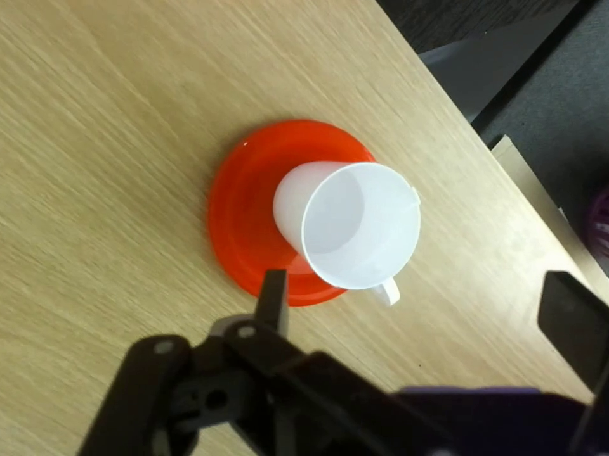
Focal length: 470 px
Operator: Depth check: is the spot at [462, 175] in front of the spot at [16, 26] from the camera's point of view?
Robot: No.
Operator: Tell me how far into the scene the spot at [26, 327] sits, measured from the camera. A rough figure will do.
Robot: 303 mm.
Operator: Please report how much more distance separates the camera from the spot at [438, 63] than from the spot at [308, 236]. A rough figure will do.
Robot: 527 mm.
